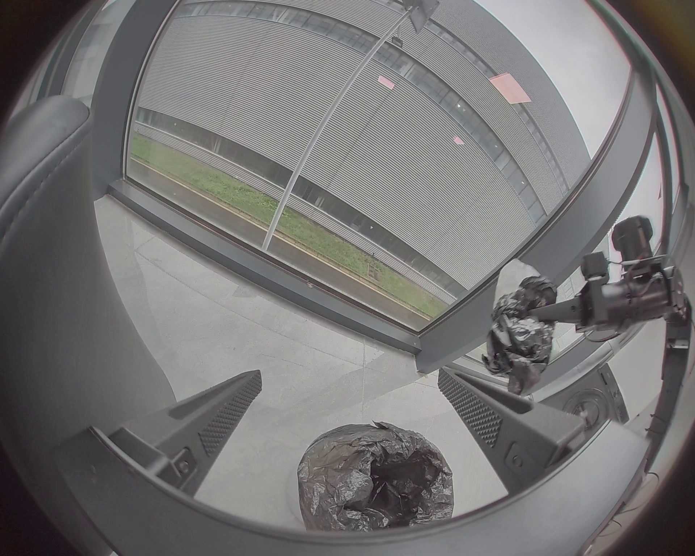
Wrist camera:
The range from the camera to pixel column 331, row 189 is 46 centimetres.
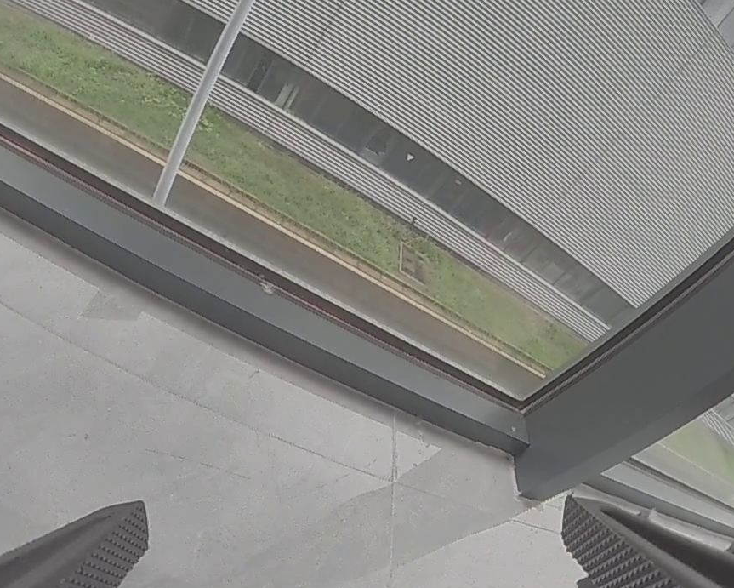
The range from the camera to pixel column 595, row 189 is 52 centimetres.
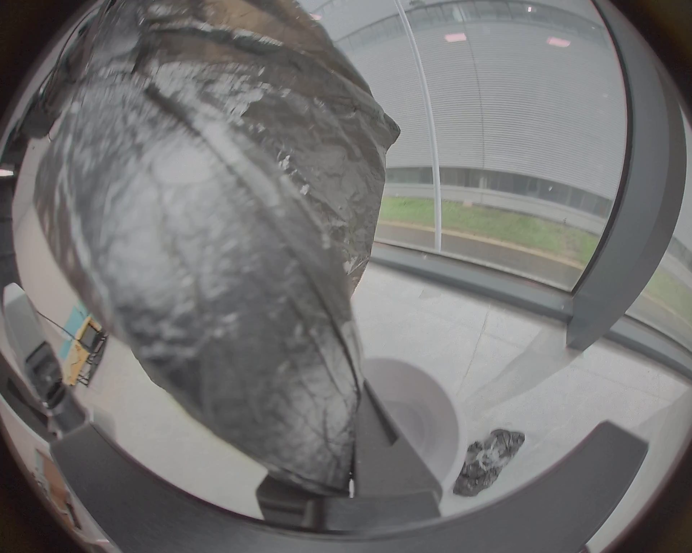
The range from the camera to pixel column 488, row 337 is 42 centimetres.
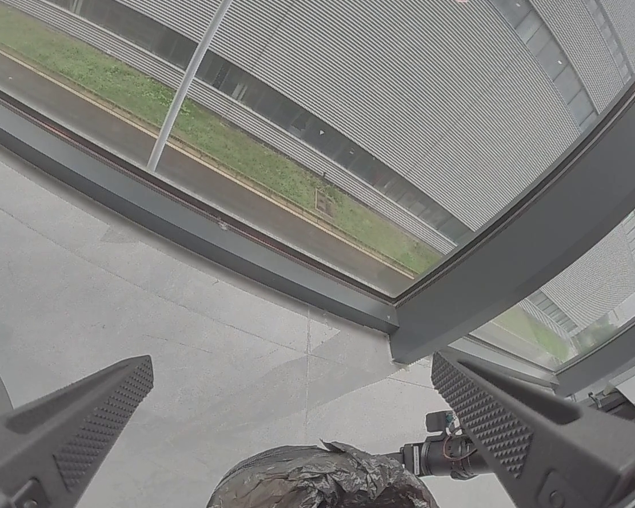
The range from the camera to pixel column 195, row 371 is 44 centimetres.
